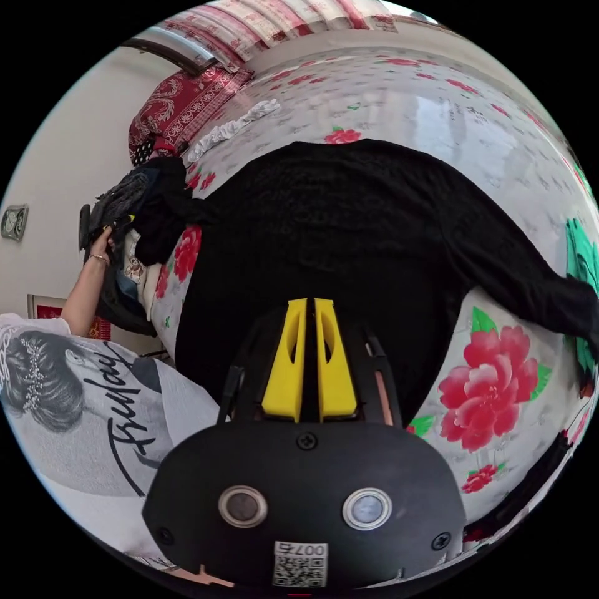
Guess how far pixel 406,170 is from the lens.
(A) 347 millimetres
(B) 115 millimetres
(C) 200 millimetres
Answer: C
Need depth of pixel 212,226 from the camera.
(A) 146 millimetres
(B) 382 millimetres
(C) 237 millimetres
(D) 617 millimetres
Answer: B
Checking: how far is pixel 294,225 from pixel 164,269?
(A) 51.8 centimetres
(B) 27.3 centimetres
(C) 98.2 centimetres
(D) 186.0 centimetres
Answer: A
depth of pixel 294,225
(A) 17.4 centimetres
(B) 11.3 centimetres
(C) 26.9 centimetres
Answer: C
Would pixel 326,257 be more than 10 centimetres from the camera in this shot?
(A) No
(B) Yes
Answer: B
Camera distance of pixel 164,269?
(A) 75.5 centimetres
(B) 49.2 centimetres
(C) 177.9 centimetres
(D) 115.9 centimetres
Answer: B
